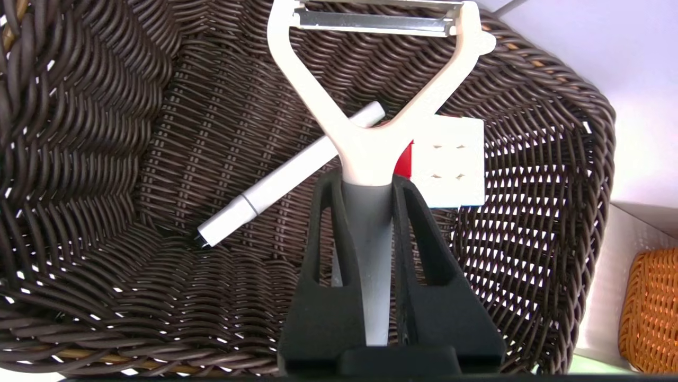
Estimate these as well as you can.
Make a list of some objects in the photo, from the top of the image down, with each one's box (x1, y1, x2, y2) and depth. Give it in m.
dark brown wicker basket: [0, 0, 614, 376]; 0.178 m
red object: [394, 141, 413, 179]; 0.204 m
orange wicker basket: [619, 248, 678, 374]; 0.360 m

